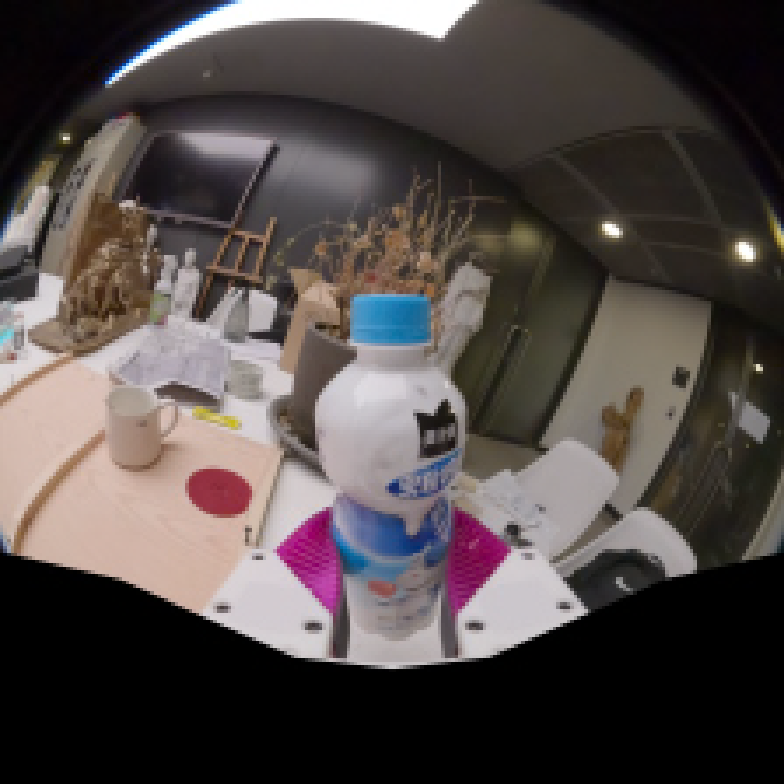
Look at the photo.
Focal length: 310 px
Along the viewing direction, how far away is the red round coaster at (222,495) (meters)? ~0.322 m
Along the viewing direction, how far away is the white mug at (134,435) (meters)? ~0.259 m
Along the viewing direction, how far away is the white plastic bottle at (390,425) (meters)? ~0.084 m
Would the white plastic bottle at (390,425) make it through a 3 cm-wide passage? no
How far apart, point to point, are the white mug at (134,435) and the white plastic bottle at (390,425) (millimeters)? ~357 mm
